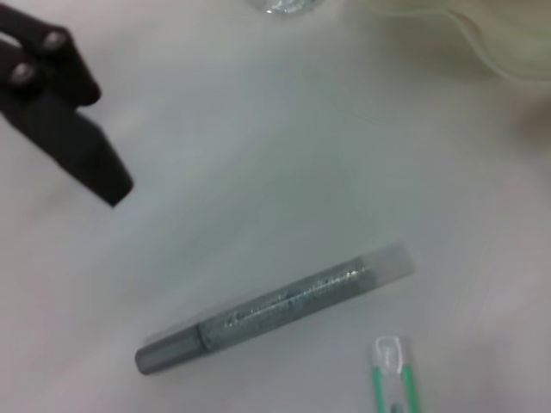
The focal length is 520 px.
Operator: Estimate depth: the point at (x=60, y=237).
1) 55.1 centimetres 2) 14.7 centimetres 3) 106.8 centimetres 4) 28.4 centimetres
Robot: 4
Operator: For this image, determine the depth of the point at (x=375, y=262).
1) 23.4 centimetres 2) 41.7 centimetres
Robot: 1
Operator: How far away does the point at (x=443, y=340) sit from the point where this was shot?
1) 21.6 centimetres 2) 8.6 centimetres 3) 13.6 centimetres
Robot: 1
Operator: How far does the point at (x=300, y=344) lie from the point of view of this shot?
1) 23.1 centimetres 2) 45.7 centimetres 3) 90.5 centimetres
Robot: 1
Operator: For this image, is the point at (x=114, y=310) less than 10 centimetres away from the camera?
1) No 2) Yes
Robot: 1
